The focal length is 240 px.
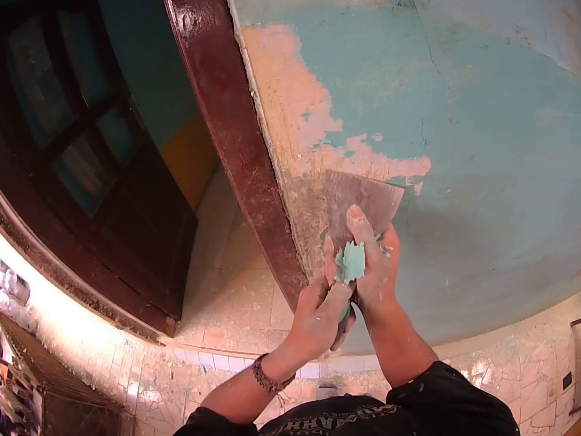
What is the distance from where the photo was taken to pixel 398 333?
0.842ft

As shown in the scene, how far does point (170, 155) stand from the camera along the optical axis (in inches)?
80.88

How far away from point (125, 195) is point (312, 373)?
132.6cm

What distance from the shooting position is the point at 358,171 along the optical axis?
10.17 inches

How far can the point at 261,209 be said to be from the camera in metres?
0.31

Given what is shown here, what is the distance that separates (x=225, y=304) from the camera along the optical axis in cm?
134.1

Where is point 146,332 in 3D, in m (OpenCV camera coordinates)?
(-0.877, 0.694, 1.151)

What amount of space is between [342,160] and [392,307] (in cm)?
17.8

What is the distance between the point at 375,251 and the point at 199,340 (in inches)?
51.20

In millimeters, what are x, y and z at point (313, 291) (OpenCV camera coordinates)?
(26, 85, 268)

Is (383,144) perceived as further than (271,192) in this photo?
No

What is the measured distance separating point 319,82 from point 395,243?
0.622ft

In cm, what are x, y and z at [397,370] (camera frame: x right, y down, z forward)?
(15.9, 22.9, 28.1)

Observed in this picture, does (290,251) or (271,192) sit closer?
(271,192)

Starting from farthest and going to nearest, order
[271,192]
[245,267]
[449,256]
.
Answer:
[245,267] > [449,256] > [271,192]

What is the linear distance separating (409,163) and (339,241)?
0.12 metres

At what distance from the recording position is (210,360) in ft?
4.08

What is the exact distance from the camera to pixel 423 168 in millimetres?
247

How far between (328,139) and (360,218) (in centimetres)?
9.1

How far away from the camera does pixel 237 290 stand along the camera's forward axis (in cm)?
138.5

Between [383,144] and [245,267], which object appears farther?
[245,267]

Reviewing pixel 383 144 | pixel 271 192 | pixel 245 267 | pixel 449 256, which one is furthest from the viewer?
pixel 245 267

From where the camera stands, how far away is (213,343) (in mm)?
1171
